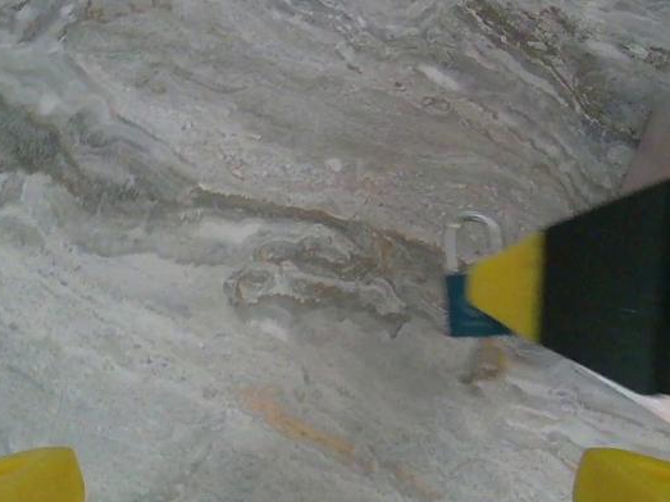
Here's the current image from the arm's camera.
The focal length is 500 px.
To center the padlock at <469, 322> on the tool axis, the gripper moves 5.4 centimeters right and 2.3 centimeters down.
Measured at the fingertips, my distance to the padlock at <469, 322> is 11.5 centimeters.
